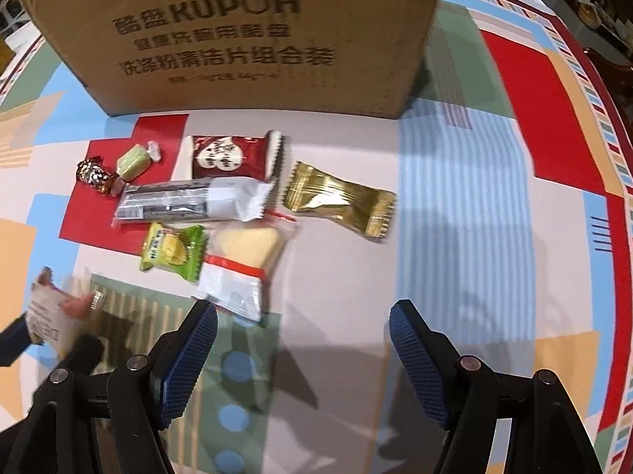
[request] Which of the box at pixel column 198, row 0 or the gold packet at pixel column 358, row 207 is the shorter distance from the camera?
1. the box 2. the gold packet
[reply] 1.
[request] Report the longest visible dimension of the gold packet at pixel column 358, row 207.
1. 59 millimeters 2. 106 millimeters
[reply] 1.
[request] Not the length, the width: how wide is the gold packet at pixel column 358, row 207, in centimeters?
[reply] 2.2 centimeters
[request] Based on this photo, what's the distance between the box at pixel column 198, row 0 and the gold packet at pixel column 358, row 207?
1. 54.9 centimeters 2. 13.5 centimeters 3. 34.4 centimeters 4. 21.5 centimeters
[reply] 2.
